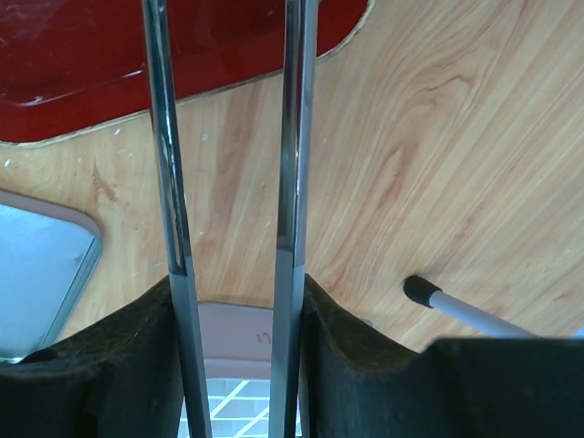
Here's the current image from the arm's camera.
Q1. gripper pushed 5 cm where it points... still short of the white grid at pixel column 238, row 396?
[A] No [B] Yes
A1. [A] No

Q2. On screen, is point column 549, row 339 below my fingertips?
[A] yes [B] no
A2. [A] yes

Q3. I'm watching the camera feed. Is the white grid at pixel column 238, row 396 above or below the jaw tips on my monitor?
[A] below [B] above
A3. [A] below

